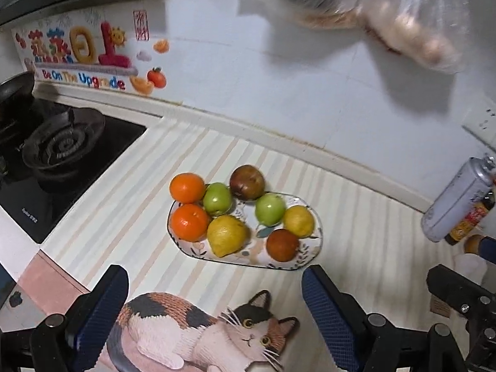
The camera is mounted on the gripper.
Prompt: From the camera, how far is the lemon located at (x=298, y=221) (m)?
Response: Around 0.405 meters.

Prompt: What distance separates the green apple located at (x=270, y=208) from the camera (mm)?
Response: Around 419 millimeters.

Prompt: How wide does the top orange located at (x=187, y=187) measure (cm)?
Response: Around 6.1 centimeters.

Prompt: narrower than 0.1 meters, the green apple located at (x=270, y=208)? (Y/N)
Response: Y.

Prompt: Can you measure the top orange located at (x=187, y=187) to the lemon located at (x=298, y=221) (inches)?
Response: Around 7.6 inches.

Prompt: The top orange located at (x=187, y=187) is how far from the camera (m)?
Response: Around 0.426 meters.

